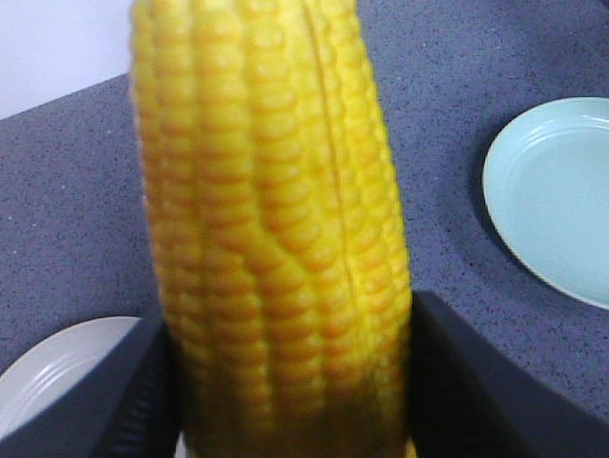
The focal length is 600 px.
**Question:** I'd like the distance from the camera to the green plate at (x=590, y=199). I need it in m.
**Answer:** approximately 0.487 metres

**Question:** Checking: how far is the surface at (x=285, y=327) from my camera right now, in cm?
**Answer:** approximately 9.2 centimetres

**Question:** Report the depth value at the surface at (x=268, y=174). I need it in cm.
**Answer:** approximately 8.6 centimetres

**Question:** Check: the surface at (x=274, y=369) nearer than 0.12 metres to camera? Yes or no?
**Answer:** yes

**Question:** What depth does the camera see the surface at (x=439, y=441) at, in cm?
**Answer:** approximately 9.9 centimetres

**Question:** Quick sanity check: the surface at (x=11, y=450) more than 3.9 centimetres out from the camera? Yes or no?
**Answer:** yes

